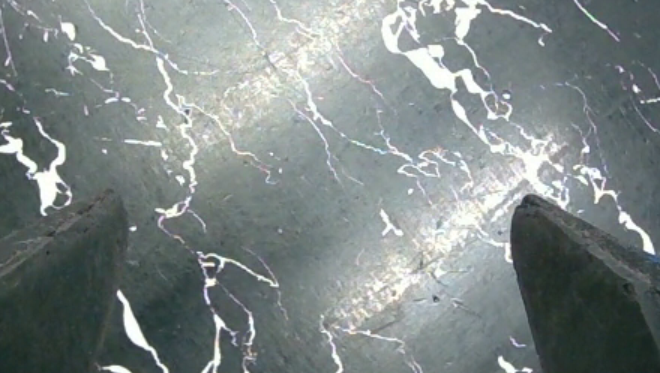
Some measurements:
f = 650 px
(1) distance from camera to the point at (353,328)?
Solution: Depth: 326 millimetres.
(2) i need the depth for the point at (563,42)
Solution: The camera is 341 millimetres from the point at (563,42).
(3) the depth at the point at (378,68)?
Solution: 328 millimetres.
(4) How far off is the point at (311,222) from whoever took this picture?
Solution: The depth is 324 millimetres.
